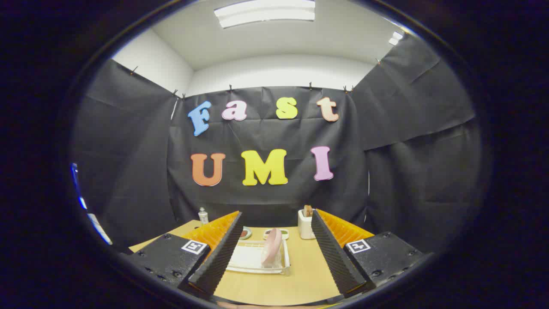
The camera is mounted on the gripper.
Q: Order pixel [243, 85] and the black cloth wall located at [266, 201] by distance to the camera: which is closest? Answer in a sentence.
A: Pretty sure it's the black cloth wall located at [266, 201].
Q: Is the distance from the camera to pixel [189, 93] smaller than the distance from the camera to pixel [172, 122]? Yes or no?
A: no
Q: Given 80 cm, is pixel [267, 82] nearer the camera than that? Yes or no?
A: no
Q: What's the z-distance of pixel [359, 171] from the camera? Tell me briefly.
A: Around 103.8 cm.
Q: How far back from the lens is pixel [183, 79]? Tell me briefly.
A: 115.4 cm from the camera.
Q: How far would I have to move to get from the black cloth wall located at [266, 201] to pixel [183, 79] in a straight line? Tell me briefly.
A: ~192.5 cm
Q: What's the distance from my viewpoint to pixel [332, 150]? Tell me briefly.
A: Looks like 107.1 cm.
